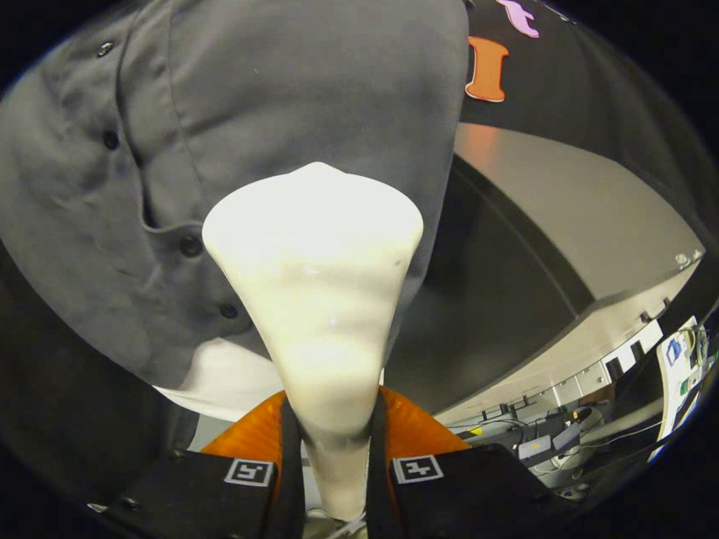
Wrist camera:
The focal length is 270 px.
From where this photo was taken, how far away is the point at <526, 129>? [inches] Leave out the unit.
29.6
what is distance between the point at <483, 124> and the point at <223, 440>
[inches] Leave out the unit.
42.2
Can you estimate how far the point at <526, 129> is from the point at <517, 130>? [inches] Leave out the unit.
1.9
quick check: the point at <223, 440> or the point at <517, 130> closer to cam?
point at <223, 440>
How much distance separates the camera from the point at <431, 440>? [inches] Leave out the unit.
3.3
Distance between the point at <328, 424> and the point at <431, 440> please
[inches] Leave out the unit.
1.8
